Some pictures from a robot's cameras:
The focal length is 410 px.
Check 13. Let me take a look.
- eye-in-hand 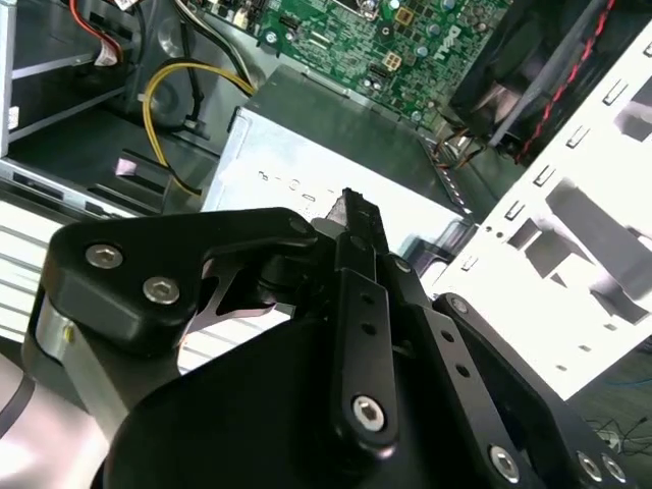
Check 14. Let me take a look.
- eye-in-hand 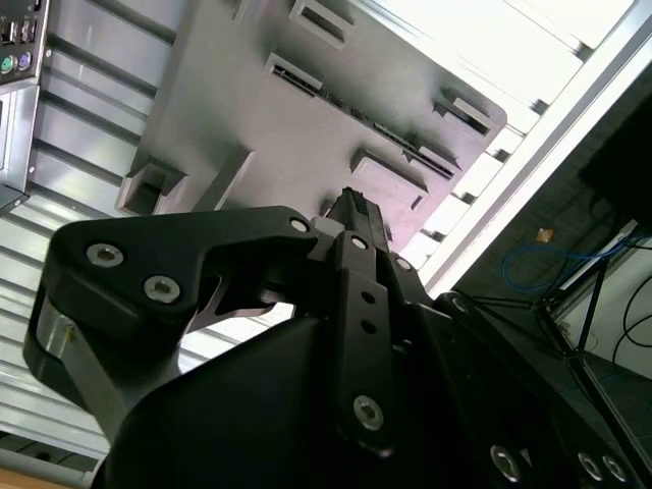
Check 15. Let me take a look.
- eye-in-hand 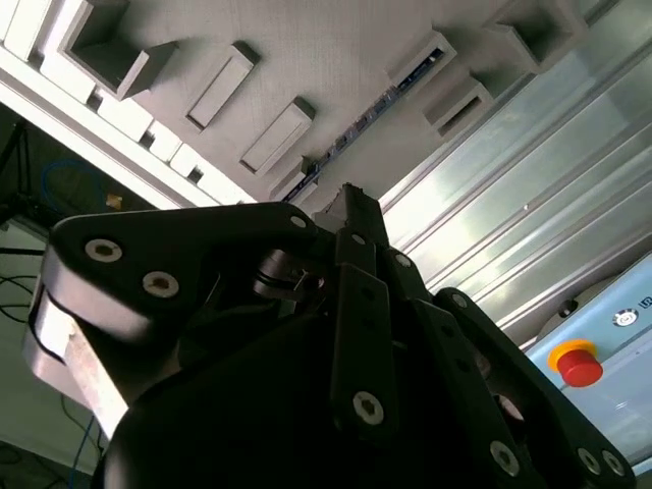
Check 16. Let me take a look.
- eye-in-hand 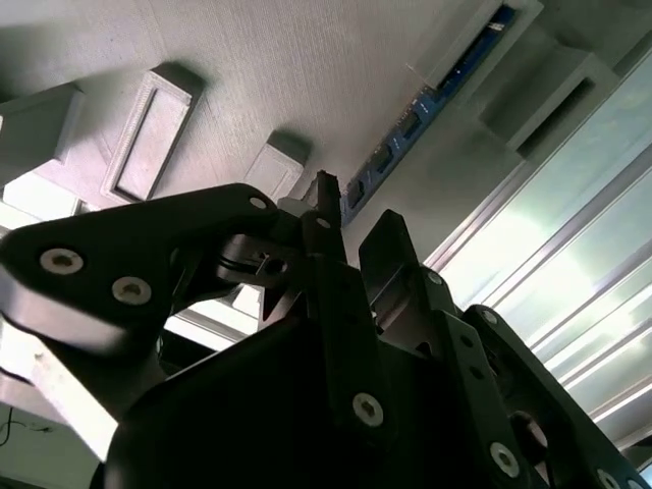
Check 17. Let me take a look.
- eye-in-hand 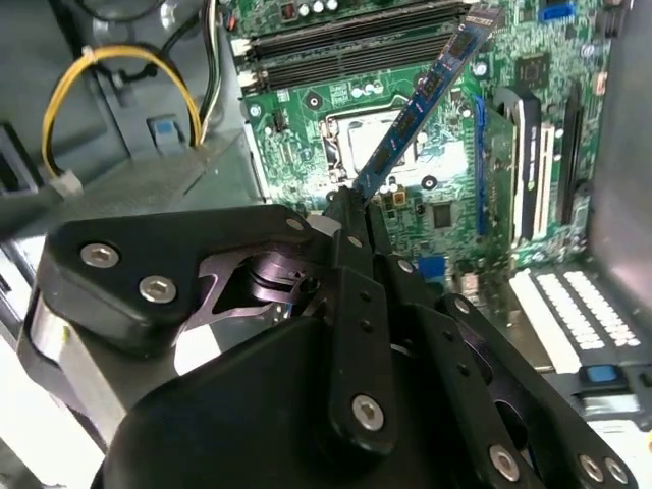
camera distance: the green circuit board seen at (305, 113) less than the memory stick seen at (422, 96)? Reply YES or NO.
NO
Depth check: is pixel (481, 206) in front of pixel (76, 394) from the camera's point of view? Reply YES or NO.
NO
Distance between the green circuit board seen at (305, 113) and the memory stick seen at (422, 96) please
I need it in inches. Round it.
roughly 5 inches
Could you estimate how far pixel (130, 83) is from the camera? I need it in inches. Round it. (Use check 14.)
roughly 11 inches
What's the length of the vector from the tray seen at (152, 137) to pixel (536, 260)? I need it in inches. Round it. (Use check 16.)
roughly 7 inches
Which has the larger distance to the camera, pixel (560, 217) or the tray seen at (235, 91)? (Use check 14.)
pixel (560, 217)
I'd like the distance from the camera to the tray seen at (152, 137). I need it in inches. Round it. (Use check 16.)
roughly 6 inches
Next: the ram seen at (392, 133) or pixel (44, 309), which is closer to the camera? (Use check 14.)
pixel (44, 309)
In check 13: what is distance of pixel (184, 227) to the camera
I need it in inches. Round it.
roughly 4 inches
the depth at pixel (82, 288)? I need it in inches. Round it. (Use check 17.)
roughly 3 inches
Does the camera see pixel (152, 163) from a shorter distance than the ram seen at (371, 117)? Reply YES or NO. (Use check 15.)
NO
